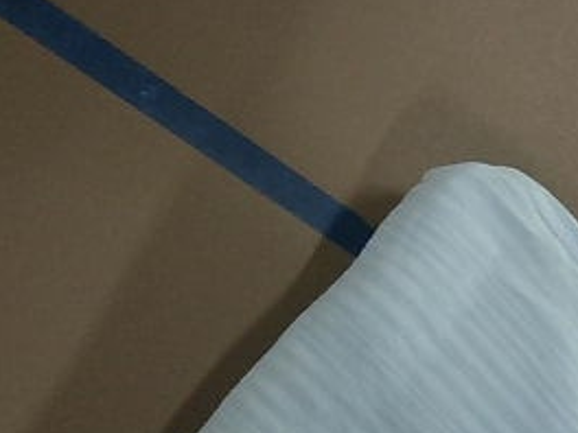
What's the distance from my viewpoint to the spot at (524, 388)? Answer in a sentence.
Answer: The spot at (524, 388) is at a depth of 10.5 inches.
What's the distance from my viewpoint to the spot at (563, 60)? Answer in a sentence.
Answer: The spot at (563, 60) is at a depth of 11.5 inches.
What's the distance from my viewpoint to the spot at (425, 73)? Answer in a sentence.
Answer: The spot at (425, 73) is at a depth of 11.1 inches.
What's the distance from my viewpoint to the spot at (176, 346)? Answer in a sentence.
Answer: The spot at (176, 346) is at a depth of 10.5 inches.
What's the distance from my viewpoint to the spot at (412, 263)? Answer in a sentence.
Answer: The spot at (412, 263) is at a depth of 10.3 inches.
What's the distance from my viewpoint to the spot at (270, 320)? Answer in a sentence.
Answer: The spot at (270, 320) is at a depth of 10.7 inches.
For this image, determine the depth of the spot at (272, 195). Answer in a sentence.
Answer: The z-distance from the camera to the spot at (272, 195) is 10.7 inches.
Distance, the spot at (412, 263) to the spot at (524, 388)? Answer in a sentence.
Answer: The straight-line distance between the spot at (412, 263) and the spot at (524, 388) is 1.8 inches.
